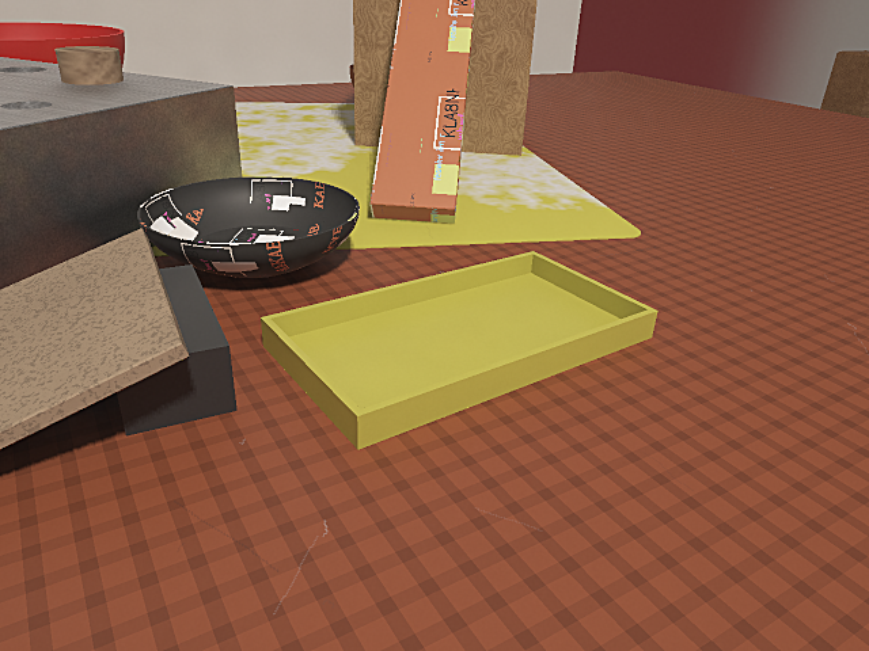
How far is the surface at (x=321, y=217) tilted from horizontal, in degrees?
42
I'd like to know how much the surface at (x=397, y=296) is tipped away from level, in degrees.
89
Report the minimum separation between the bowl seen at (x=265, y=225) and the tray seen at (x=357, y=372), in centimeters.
3.2
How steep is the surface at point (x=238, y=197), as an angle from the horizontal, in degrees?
56
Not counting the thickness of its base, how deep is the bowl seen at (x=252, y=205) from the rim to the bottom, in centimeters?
2.2
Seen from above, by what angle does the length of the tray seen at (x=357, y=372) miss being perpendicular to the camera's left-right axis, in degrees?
54
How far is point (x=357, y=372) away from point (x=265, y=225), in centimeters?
15.0
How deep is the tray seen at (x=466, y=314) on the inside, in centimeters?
1.0
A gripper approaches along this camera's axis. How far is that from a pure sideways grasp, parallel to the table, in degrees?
28
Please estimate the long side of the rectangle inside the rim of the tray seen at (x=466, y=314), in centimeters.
13.4
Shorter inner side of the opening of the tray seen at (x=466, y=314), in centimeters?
6.9
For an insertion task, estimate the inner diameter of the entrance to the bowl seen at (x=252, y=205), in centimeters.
9.9
